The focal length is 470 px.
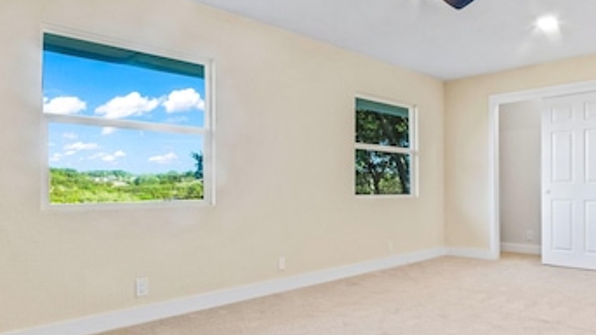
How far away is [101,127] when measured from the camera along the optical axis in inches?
138

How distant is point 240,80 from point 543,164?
3.94 m

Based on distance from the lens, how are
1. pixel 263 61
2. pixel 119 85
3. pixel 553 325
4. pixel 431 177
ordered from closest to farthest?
pixel 553 325 → pixel 119 85 → pixel 263 61 → pixel 431 177

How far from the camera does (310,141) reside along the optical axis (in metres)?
4.85

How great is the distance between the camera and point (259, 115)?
4.42m

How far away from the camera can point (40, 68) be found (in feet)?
10.7

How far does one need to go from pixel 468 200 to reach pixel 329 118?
2555 mm

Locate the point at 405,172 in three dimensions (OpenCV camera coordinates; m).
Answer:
(1.44, 0.08, 6.08)

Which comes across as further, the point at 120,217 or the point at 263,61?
the point at 263,61

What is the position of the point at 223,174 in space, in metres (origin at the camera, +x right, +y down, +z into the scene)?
(-0.62, 0.07, 4.11)

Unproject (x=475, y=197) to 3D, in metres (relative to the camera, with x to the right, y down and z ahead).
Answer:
(2.45, 0.41, 6.22)

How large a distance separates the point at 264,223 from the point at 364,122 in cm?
193

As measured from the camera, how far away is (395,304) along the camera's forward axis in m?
3.82

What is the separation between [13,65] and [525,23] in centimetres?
402

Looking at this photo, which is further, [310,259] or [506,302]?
[310,259]

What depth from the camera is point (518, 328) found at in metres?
3.05

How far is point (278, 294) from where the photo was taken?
4.35 metres

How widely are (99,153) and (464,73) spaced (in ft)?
15.2

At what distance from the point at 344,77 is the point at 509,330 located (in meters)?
3.22

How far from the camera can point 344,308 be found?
12.4 ft

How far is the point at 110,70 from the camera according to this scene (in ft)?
11.9

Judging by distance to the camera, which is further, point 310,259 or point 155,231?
point 310,259

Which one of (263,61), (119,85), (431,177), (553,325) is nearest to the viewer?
(553,325)
